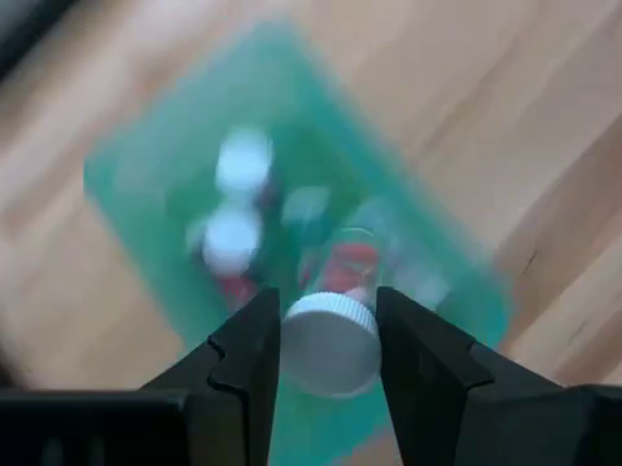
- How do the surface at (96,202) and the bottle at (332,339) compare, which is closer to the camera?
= bottle at (332,339)
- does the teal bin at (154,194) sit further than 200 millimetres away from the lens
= yes
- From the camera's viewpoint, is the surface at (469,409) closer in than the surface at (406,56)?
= yes
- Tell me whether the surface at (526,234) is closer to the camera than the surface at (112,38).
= yes
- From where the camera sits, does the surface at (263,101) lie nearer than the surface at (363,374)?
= no
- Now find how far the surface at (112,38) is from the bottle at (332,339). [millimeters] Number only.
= 314
